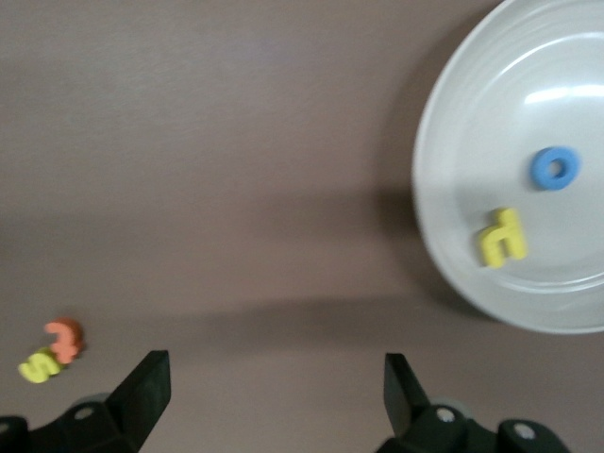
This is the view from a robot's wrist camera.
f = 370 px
Q1. Where in the image do you see a beige plate, and how far from the camera (in inches)?
A1. column 444, row 226, 8 in

